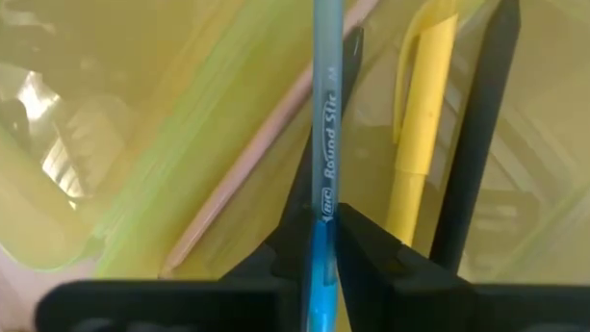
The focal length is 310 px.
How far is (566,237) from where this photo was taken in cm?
10.9

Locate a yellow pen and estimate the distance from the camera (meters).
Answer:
[423,119], 0.106 meters

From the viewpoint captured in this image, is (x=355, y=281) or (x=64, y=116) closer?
(x=355, y=281)

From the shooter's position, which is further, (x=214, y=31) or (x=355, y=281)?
(x=214, y=31)

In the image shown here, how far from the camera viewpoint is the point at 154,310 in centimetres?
3.4

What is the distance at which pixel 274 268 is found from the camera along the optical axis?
0.061m

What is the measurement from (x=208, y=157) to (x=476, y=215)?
0.107 metres

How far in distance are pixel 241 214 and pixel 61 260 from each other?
92mm

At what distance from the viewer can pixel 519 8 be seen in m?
0.104

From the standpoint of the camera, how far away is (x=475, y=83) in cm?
10.6

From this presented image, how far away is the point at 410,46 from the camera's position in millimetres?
112

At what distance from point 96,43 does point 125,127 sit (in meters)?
0.038

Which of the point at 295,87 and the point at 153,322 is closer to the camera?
the point at 153,322

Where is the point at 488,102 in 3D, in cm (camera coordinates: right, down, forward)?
(6.6, -2.2, 10.4)

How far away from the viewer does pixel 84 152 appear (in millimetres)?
137

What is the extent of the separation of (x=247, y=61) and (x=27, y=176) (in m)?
0.117

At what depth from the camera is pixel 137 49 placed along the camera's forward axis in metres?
0.130

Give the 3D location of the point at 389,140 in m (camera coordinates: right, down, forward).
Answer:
(0.036, -0.009, 0.116)
